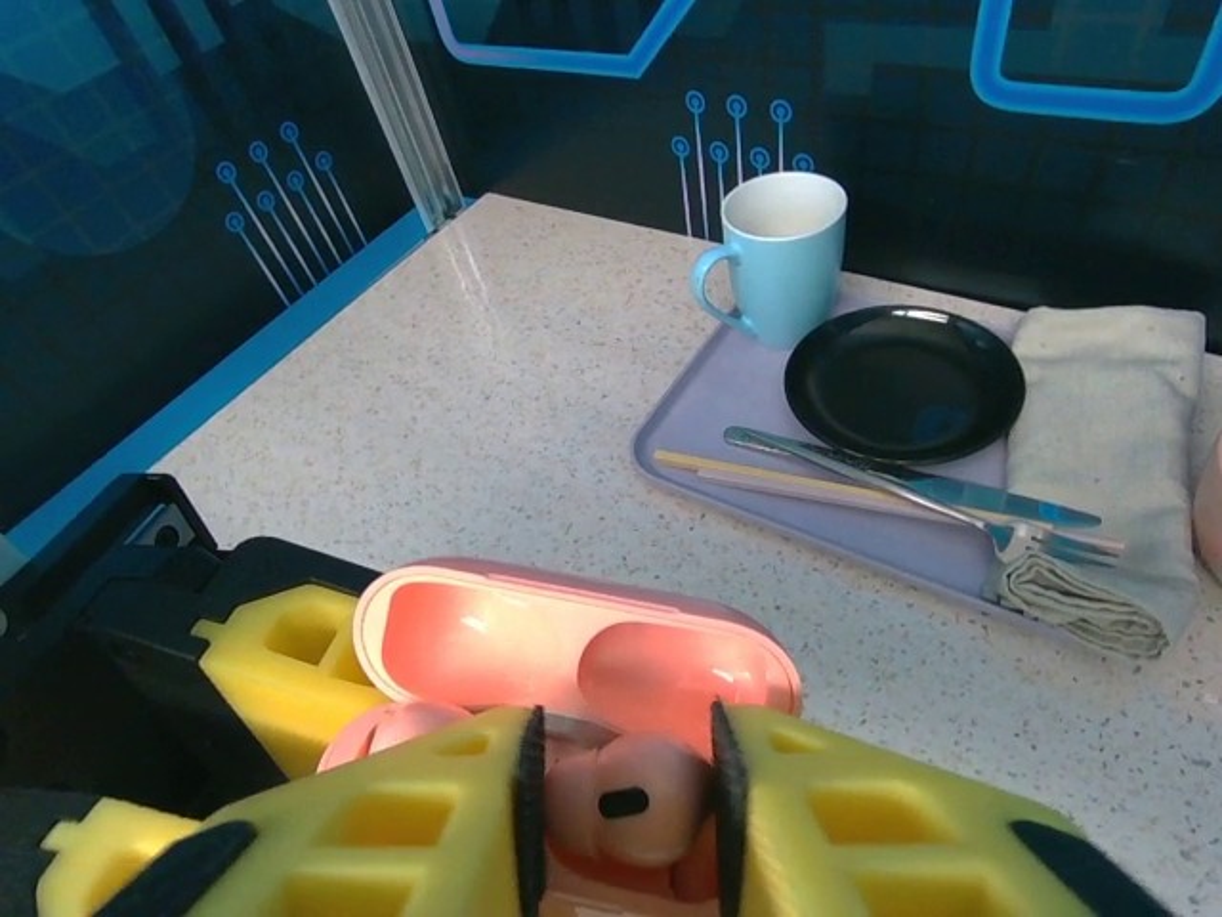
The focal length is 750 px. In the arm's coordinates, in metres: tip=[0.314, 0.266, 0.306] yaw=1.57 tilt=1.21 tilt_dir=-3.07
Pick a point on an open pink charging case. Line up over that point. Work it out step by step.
Open pink charging case: at (573, 640)
Spot straight below the gripper: (624, 744)
Error right in the image ≈ -0.006 m
Error up in the image ≈ 0.012 m
Image right, in the arm's axes = (cos(yaw), sin(yaw)) = (cos(1.57), sin(1.57)) = (0.001, 1.000)
Image up, in the arm's axes = (-sin(yaw), cos(yaw)) = (-1.000, 0.001)
Move = error right × image right + error up × image up = -0.006 × (0.001, 1.000) + 0.012 × (-1.000, 0.001) = (-0.012, -0.006) m
New position = tip + move = (0.314, 0.266) + (-0.012, -0.006) = (0.302, 0.260) m
Distance to move = √((-0.012)² + (-0.006)²) = 0.013 m
Lined up before the move (within 0.02 m)? 0.013 < 0.02, so yes
